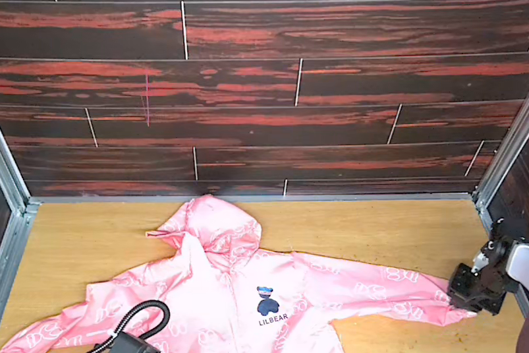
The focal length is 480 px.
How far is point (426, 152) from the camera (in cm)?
113.7
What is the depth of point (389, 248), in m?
1.14
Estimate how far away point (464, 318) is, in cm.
98.4
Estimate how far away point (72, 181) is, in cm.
121.5
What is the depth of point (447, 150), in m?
1.14
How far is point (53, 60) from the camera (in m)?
0.96
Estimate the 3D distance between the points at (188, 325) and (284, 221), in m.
0.37
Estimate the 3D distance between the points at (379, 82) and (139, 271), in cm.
64.2
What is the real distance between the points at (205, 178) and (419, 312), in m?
0.59
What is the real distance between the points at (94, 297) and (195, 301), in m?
0.21
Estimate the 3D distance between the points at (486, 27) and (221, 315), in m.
0.75
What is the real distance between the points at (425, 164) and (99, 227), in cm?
81.3
